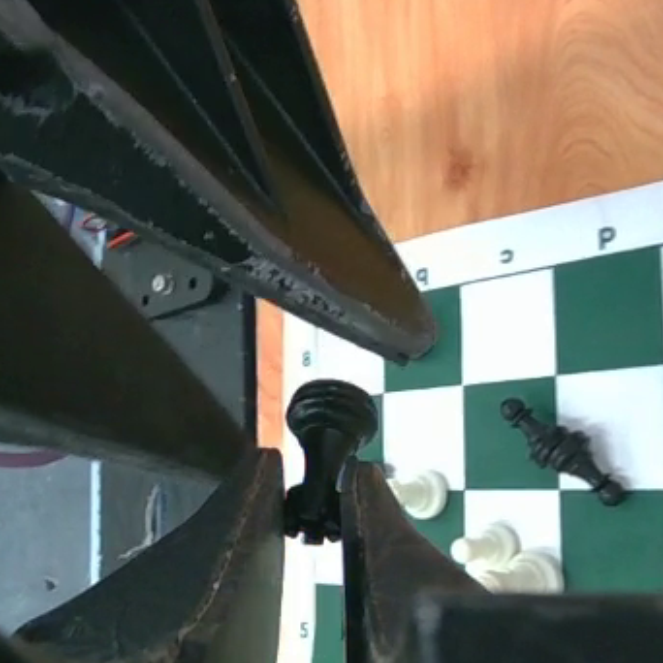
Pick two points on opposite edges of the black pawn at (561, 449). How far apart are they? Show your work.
Real span ≈ 4.3 cm
Edge pixels: (500, 414), (619, 483)
Span in the image = √((619 - 500)² + (483 - 414)²) = 138 px
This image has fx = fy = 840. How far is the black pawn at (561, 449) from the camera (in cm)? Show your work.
Distance from the camera = focal length · real span / span in the image = 840 · 4.3 / 138 = 26.2 cm
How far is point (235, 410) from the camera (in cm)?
38.4
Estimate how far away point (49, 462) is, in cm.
49.0
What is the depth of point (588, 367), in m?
0.27
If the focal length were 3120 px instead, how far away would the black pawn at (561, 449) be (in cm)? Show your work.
Distance from the camera = focal length · real span / span in the image = 3120 · 4.3 / 138 = 97.2 cm
